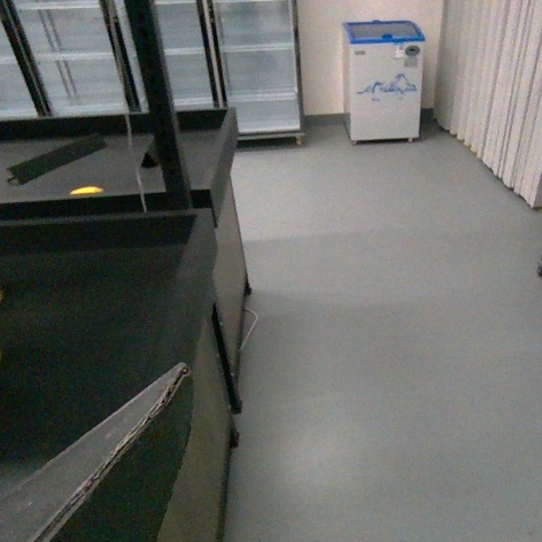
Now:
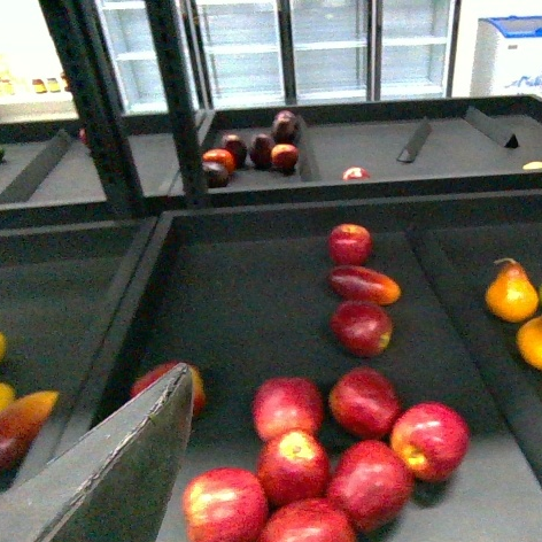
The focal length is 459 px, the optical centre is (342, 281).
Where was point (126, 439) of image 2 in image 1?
on the gripper
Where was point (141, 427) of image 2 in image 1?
on the gripper
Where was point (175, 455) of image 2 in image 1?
on the gripper
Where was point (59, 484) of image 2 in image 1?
on the gripper
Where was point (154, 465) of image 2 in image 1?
on the gripper
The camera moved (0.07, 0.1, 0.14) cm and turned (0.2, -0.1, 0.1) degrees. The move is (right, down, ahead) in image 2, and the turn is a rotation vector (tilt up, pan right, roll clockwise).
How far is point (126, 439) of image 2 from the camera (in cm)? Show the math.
Same point in image 1: it moves with the camera, so can't triangulate
Estimated depth: about 7.4 cm
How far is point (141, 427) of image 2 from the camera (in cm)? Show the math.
Same point in image 1: it moves with the camera, so can't triangulate
Estimated depth: about 7.8 cm
